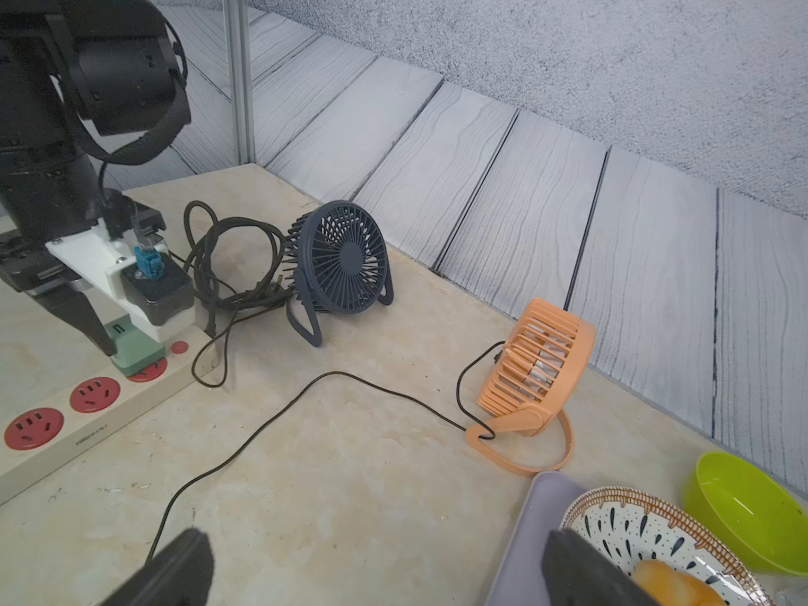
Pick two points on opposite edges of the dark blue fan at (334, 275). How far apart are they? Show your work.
True size ~ 12.1 cm
Edge pixels: (300, 217), (356, 312)
Apparent size = sqrt((356 - 300)**2 + (312 - 217)**2) = 110 px
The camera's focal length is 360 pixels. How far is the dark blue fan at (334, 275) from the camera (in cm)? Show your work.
Distance from the camera = focal length * true size / apparent size = 360 * 12.1 / 110 = 39.6 cm
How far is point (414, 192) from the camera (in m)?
0.586
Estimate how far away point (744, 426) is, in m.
0.455
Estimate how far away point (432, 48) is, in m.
0.482
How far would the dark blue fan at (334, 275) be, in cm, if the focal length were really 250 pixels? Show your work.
Distance from the camera = focal length * true size / apparent size = 250 * 12.1 / 110 = 27.5 cm
